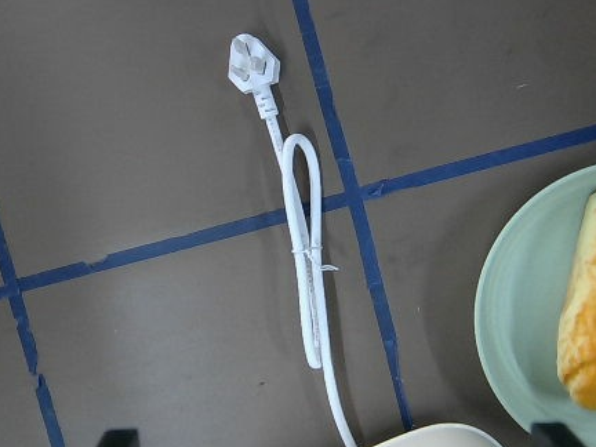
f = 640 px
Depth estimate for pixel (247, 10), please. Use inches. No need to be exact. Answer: Approximately 16 inches.
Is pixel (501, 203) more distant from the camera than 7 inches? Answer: Yep.
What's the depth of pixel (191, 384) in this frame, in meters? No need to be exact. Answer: Approximately 0.44 meters.
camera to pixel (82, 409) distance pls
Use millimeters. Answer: Approximately 448 millimeters.
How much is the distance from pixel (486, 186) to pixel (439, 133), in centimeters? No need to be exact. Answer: Approximately 5 centimeters.
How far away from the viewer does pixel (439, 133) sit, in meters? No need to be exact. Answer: Approximately 0.42 meters.
